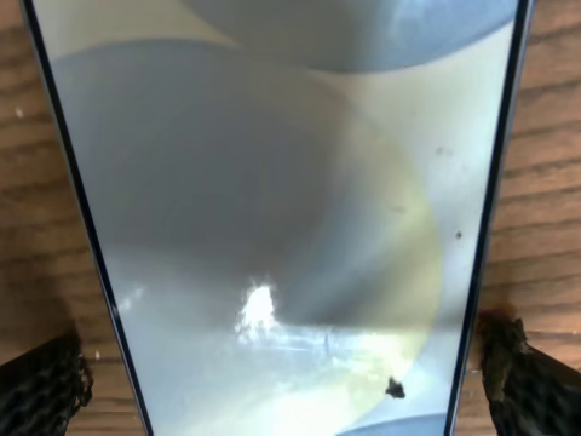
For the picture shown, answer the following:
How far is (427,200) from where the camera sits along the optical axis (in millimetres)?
76

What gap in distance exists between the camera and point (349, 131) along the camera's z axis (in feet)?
0.23

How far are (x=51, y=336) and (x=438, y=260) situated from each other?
8.9 cm

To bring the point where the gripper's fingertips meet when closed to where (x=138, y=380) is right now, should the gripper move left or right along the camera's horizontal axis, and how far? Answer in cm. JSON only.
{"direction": "left", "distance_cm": 3.1}

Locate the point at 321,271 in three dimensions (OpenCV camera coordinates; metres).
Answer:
(0.006, 0.011, 0.081)

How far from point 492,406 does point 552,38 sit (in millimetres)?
74

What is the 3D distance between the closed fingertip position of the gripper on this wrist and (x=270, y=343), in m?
0.009

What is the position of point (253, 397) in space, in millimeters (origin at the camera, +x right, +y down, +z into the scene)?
(-9, 44, 94)

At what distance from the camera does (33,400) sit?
7.7cm

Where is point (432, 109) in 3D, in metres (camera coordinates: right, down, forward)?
(0.024, -0.019, 0.069)

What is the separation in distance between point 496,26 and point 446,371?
0.07m

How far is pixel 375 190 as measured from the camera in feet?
0.24

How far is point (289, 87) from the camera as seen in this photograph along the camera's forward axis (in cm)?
6.5

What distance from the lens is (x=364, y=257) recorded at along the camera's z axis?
0.08 meters

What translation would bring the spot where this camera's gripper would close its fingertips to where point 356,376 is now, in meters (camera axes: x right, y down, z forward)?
(0.022, 0.003, -0.002)

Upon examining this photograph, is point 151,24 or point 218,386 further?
point 218,386

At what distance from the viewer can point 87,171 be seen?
0.07 m

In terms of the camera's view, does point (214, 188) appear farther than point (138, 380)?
No

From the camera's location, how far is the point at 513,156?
78mm

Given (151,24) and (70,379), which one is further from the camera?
(70,379)

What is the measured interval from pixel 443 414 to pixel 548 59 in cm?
8.4

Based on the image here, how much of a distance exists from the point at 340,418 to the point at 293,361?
23 millimetres

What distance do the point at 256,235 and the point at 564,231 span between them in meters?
0.07

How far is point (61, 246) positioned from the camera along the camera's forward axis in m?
0.08
